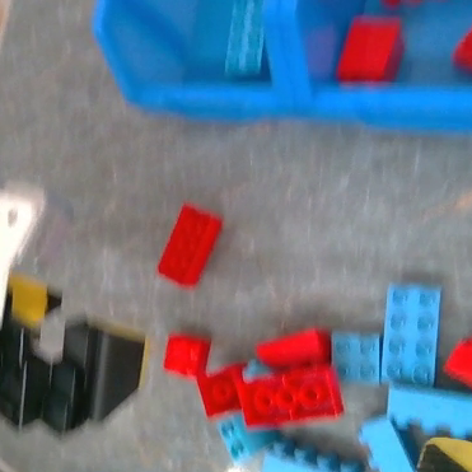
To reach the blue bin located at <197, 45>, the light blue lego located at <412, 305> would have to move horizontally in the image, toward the left.
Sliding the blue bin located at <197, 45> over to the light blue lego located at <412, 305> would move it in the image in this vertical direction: down.
